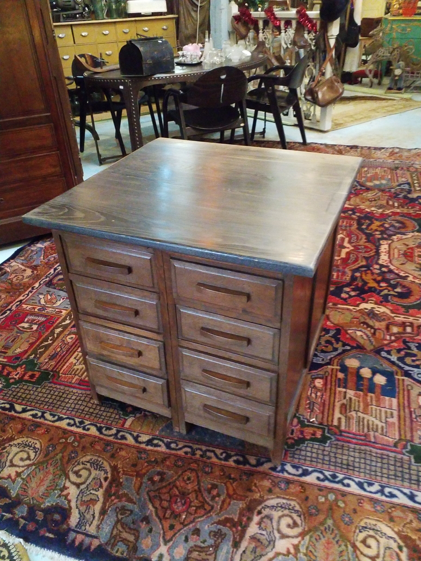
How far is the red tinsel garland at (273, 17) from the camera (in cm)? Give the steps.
Endpoints: (267, 7), (278, 27)
True size ≈ 26.1 cm
Size in the image = √((278 - 267)² + (27 - 7)²) = 23 px
Focal length ≈ 440 px
Distance = focal length · true size / size in the image = 440 · 26.1 / 23 = 499.3 cm
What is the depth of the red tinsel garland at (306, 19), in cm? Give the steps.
Endpoints: (297, 8), (316, 33)
True size ≈ 33.5 cm
Size in the image = √((316 - 297)² + (33 - 8)²) = 31 px
Distance = focal length · true size / size in the image = 440 · 33.5 / 31 = 475.5 cm
